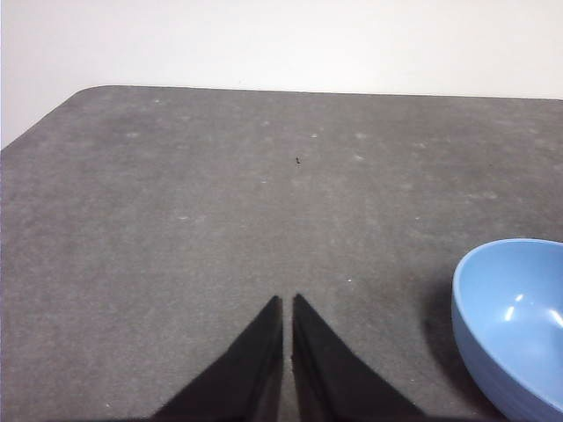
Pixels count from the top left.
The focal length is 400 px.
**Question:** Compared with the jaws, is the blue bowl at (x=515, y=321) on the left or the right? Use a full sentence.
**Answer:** To line up with the blue bowl at (x=515, y=321), the gripper must shift right.

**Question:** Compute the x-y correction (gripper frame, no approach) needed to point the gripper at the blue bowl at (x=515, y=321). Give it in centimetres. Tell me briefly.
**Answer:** Shift 14.9cm right and 9.0cm down.

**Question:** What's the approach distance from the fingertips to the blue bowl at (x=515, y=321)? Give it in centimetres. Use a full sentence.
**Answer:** Along where the gripper points, the separation between its tips and the blue bowl at (x=515, y=321) is 11.8cm.

